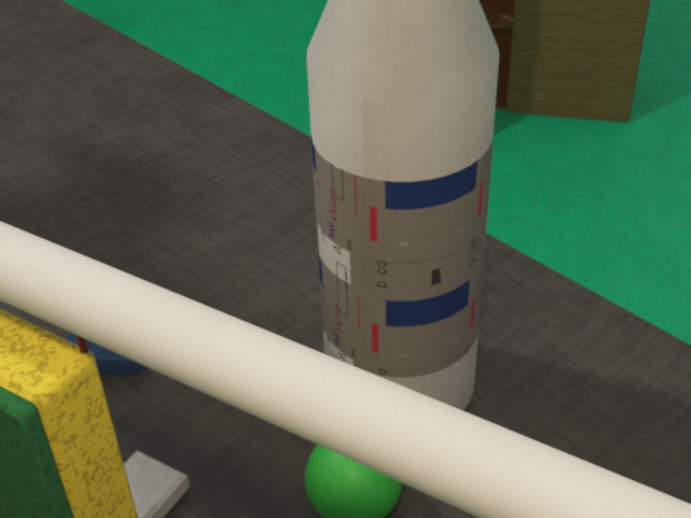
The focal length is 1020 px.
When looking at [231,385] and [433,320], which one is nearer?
[231,385]

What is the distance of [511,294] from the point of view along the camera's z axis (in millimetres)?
568

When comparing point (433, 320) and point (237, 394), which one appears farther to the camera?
point (433, 320)

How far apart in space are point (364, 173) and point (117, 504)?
0.524 feet

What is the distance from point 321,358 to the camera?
22.8cm

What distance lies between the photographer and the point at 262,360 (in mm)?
228

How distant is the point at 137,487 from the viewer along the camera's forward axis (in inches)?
18.02

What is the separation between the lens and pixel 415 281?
0.430 m

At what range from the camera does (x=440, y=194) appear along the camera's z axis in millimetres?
404

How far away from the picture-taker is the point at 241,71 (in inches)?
101.39

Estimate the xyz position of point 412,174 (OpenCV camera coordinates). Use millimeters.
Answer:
(26, -33, 394)

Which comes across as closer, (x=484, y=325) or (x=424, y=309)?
(x=424, y=309)

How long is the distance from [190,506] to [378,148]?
191mm

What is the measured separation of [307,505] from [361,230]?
0.438ft

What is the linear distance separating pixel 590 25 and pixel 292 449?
6.236ft

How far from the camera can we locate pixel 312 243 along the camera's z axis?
23.94 inches

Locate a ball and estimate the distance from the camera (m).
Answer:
(348, 487), 0.425 m

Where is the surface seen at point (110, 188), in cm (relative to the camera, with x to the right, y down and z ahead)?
(-15.2, -4.6, 65.8)
